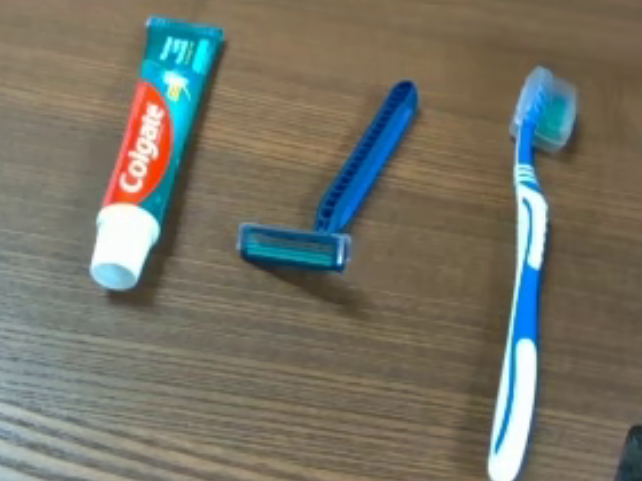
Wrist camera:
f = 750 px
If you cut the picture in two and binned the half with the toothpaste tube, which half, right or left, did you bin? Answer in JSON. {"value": "left"}
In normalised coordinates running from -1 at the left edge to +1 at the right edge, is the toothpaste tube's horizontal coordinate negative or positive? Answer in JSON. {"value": "negative"}
